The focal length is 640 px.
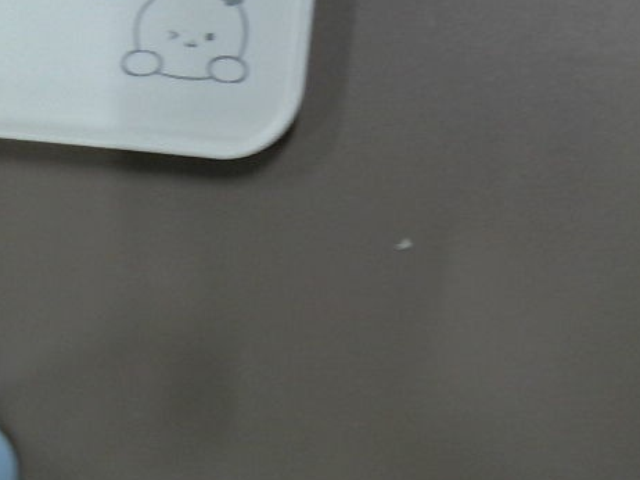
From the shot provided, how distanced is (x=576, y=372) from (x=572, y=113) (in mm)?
112

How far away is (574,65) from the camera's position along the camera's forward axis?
275 millimetres

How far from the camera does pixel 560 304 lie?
0.898ft

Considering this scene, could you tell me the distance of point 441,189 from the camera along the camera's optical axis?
0.283 m

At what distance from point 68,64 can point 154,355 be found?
0.143 metres

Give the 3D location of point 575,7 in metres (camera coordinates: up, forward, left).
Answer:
(0.099, 0.275, -0.110)

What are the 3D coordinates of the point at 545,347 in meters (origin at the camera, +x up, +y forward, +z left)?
(-0.047, 0.274, -0.099)

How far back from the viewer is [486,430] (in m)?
0.278

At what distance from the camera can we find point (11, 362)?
0.316 m

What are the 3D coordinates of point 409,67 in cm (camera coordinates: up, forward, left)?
(7.6, 28.6, -4.0)

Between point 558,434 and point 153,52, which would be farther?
point 153,52

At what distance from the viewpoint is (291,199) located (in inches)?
11.59

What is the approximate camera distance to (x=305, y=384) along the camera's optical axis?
0.958 feet

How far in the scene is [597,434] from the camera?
0.269m

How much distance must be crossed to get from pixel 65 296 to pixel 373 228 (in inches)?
5.95

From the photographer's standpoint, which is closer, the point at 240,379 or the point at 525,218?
the point at 525,218

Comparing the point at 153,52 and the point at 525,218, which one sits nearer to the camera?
the point at 525,218

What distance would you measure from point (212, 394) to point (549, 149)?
0.188m

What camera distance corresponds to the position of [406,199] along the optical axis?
0.937 feet

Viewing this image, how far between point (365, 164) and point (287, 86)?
0.161 feet

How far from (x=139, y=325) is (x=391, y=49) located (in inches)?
6.77
